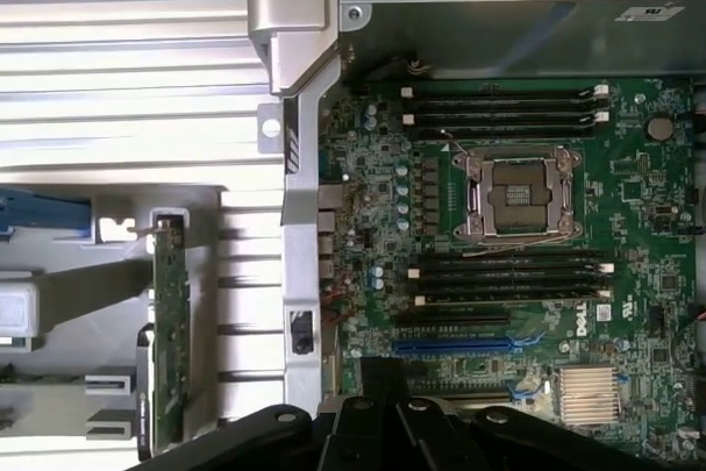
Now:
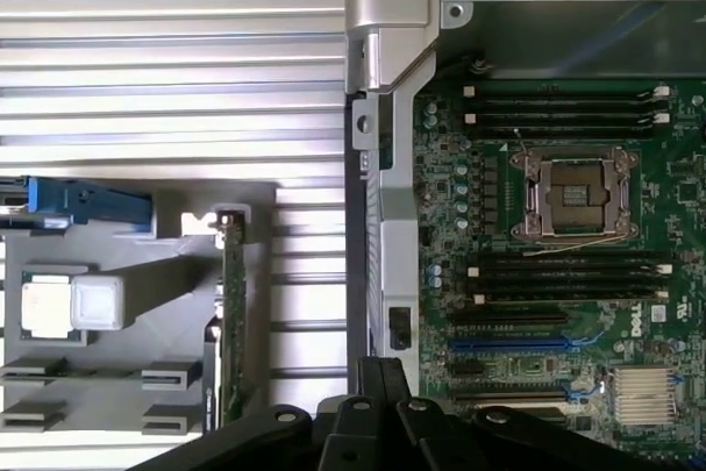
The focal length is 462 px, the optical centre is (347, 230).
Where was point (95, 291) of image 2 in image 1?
[11, 298]
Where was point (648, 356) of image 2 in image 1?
[594, 355]
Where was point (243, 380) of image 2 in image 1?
[187, 384]
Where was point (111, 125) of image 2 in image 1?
[55, 130]
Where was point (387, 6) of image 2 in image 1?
[285, 9]
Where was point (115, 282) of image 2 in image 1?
[29, 288]
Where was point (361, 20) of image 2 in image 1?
[260, 24]
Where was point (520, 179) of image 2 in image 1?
[462, 179]
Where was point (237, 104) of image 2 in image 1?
[181, 108]
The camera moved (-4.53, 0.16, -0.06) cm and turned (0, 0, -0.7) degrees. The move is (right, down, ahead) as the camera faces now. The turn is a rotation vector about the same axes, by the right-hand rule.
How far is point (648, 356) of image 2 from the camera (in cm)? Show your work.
Same point in image 1: (594, 355)
Lens distortion: small
Corrected for the turn = (594, 355) rotated by (0, 0, 0.7) degrees = (592, 358)
Disparity in x = 592 − 648 = -56 px
Pixels from centre = 592 − 347 = 245 px
Depth = (focal length × move right − pixels from centre × move ahead) / disparity = (462 × (-4.53) − 245 × (-0.06)) / (-56) = (-2092.86 − (-14.7)) / (-56) = -2078.16 / (-56) = 37.1 cm
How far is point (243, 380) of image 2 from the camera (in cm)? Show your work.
Same point in image 1: (187, 384)
Lens distortion: small
Corrected for the turn = (187, 384) rotated by (0, 0, 0.7) degrees = (185, 382)
Disparity in x = 185 − 243 = -58 px
Pixels from centre = 185 − 347 = -162 px
Depth = (focal length × move right − pixels from centre × move ahead) / disparity = (462 × (-4.53) − (-162) × (-0.06)) / (-58) = (-2092.86 − 9.72) / (-58) = -2102.58 / (-58) = 36.3 cm
